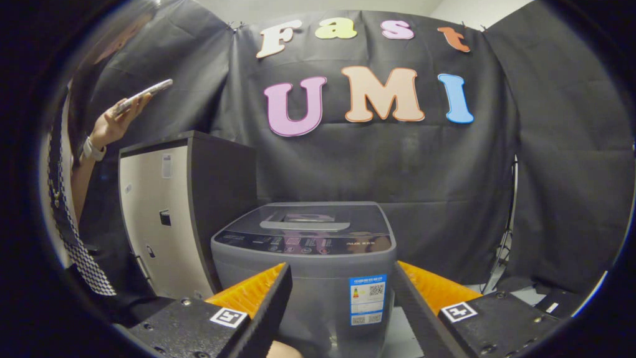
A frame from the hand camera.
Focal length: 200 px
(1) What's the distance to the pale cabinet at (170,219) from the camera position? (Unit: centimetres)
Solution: 36.6 centimetres
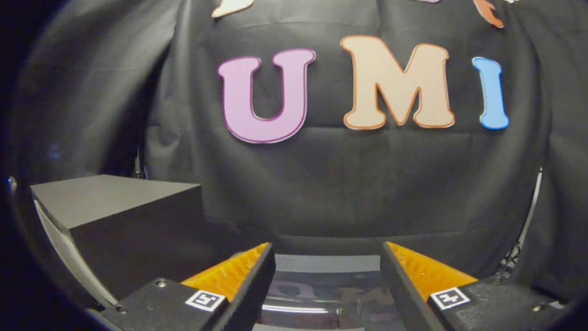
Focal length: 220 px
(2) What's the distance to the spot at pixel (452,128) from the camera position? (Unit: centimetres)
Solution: 50.4 centimetres
